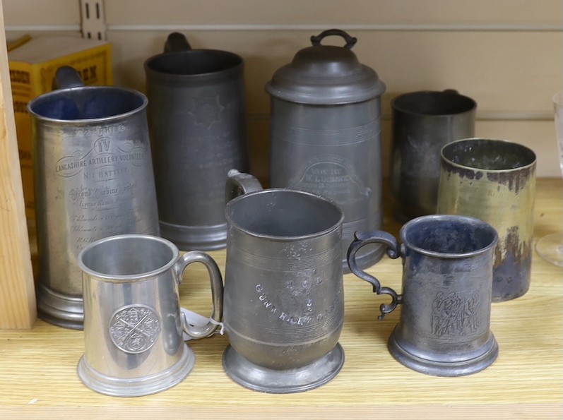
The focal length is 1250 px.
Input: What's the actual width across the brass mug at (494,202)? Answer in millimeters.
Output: 80 mm.
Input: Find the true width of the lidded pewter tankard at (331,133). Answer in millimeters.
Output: 93 mm.
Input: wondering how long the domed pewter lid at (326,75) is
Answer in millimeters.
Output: 92 mm.
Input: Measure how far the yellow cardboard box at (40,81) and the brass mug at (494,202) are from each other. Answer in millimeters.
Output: 409 mm.
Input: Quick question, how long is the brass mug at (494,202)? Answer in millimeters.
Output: 132 mm.
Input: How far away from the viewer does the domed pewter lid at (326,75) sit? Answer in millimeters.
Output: 1029 mm.
